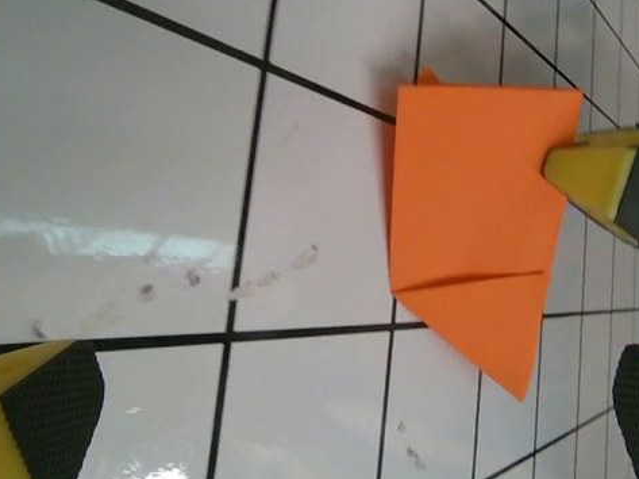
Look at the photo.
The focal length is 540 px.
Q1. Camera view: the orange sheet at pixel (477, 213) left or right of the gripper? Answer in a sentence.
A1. Measured against the claw, the orange sheet at pixel (477, 213) lies right.

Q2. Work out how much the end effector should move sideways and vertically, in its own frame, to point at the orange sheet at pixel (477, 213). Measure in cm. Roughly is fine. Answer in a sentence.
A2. To center the orange sheet at pixel (477, 213) on the tool axis, the gripper moves 6 centimetres to the right and 6 centimetres down.

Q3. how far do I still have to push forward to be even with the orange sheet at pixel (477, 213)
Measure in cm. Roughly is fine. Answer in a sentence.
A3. Counting only the direction the gripper points, the orange sheet at pixel (477, 213) is ahead of the jaw tips by 16 centimetres.

